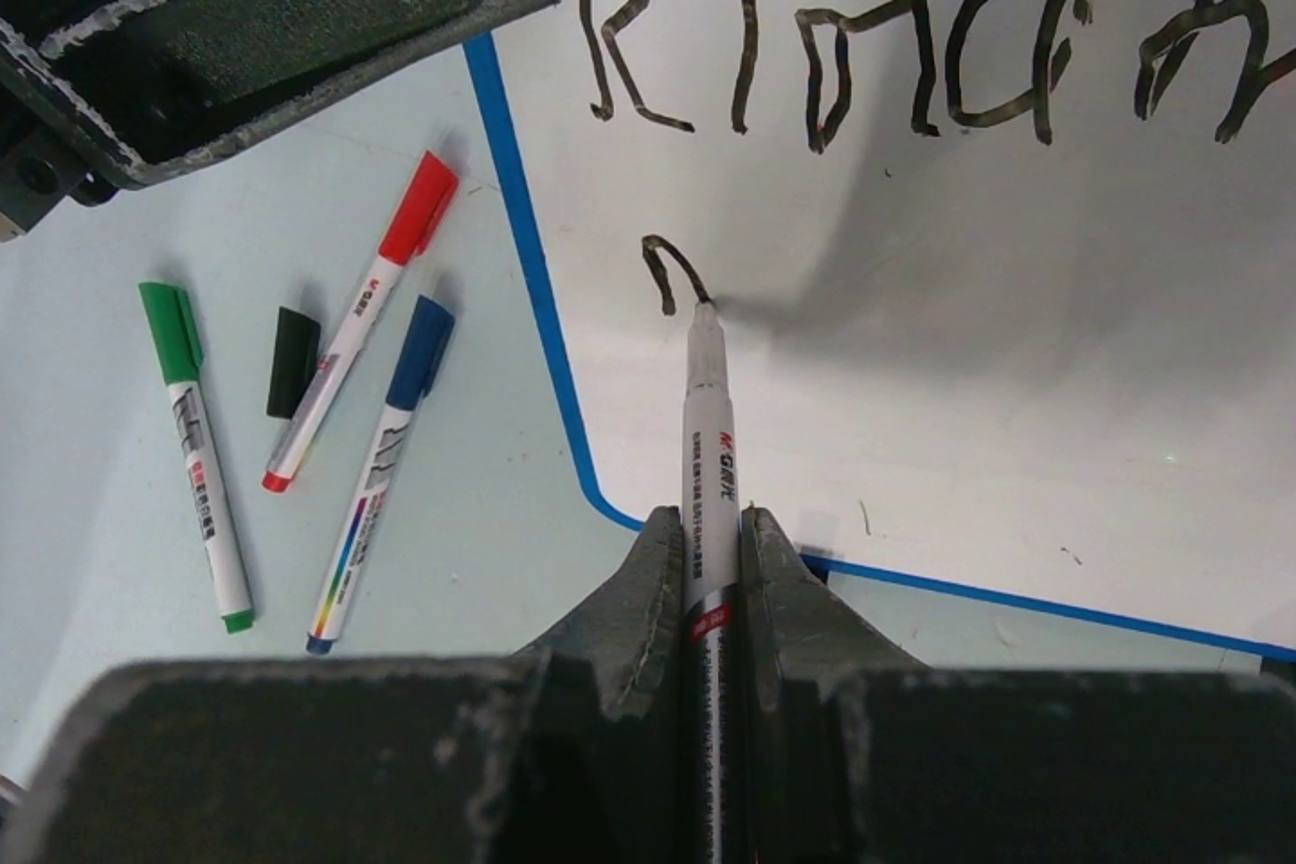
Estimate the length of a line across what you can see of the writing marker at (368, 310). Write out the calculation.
True size ≈ 14.1 cm
Edges: (275, 493), (444, 164)
Size in pixels = √((444 - 275)² + (493 - 164)²) = 370 px
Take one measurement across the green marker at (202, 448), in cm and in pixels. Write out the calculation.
True size ≈ 14.0 cm
Edges: (161, 282), (246, 626)
Size in pixels = √((246 - 161)² + (626 - 282)²) = 354 px
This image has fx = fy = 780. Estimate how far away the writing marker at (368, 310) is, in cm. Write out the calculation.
Distance from the camera = focal length × true size / size in pixels = 780 × 14.1 / 370 = 29.7 cm
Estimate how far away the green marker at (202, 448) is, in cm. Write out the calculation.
Distance from the camera = focal length × true size / size in pixels = 780 × 14.0 / 354 = 30.8 cm
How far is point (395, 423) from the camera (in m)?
0.288
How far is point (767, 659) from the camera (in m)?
0.085
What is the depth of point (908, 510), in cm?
21.8
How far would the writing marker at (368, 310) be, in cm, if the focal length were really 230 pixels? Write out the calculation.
Distance from the camera = focal length × true size / size in pixels = 230 × 14.1 / 370 = 8.8 cm
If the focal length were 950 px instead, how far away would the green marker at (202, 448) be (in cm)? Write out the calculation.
Distance from the camera = focal length × true size / size in pixels = 950 × 14.0 / 354 = 37.6 cm
